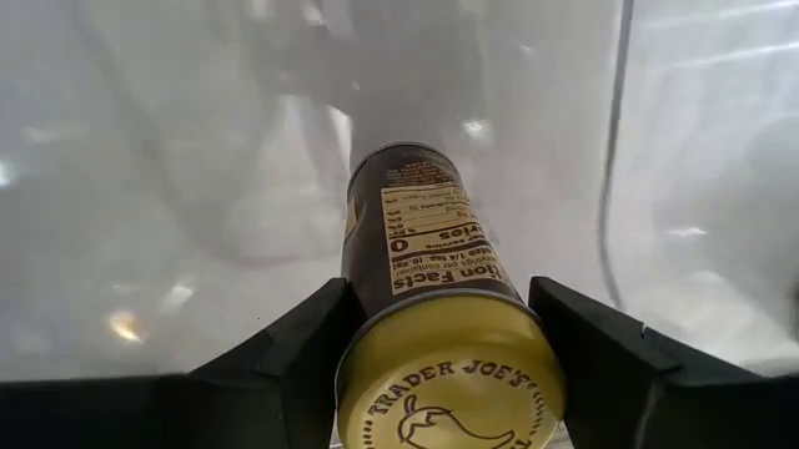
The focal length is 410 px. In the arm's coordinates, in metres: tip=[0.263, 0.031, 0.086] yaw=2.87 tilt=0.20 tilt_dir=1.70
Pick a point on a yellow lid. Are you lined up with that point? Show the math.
Yellow lid: at (452, 353)
Going straight down, the gripper lands at: (445, 293)
Gap right in the image ≈ -0.006 m
Gap up in the image ≈ 0.016 m, after correcting for the viewing angle (in raw pixels, the point is below the landing spot)
Image right, in the arm's axes = (cos(yaw), sin(yaw)) = (cos(2.87), sin(2.87)) = (-0.963, 0.268)
Image up, in the arm's axes = (-sin(yaw), cos(yaw)) = (-0.268, -0.963)
Move = gap right · image right + gap up · image up = -0.006 · (-0.963, 0.268) + 0.016 · (-0.268, -0.963) = (0.001, -0.017) m
Goal = tip + move = (0.263, 0.031) + (0.001, -0.017) = (0.264, 0.014) m
Length of the move = √(0.001² + (-0.017)²) = 0.017 m
Lined up (within 0.02 m)? 0.017 < 0.02, so yes
